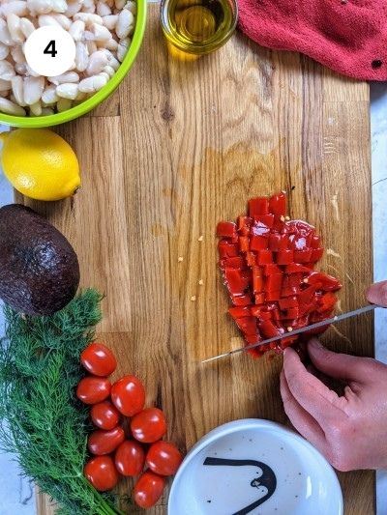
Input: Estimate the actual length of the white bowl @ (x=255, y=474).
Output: 5.3 inches
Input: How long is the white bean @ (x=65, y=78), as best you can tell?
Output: 0.9 inches
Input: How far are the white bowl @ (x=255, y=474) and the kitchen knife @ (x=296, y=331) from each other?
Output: 5.1 inches
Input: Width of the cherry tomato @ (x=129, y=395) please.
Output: 1.1 inches
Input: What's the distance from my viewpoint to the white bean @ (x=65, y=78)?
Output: 28.4 inches
